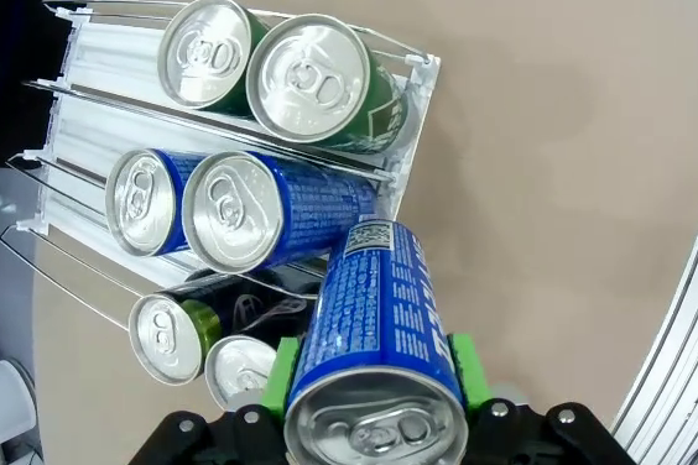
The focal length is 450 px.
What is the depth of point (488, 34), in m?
0.285
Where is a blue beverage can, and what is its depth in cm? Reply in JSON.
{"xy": [374, 328], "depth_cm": 11.6}
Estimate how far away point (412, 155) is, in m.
0.300
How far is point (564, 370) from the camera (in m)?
0.295
